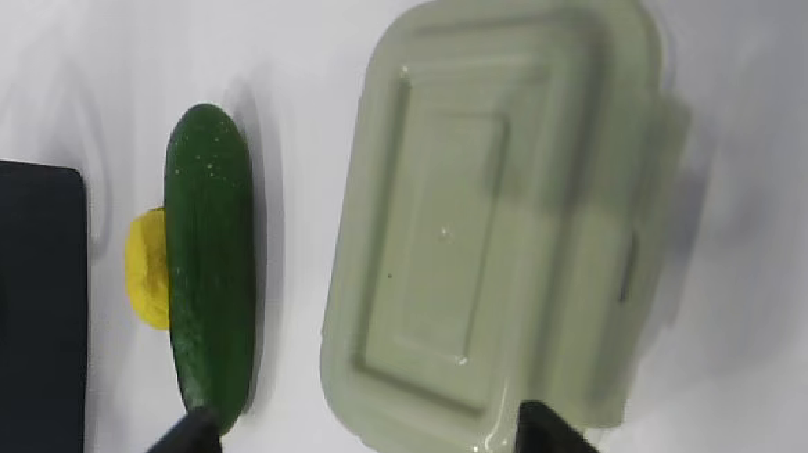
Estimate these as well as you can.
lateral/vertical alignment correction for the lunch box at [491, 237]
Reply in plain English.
37mm to the right and 14mm up in the tool frame.
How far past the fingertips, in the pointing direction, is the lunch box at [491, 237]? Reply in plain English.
The lunch box at [491, 237] is 76mm ahead.
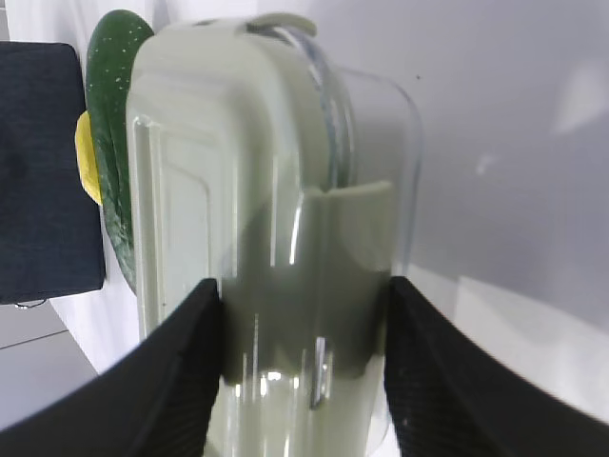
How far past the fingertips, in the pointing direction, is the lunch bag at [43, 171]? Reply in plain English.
The lunch bag at [43, 171] is 295mm ahead.
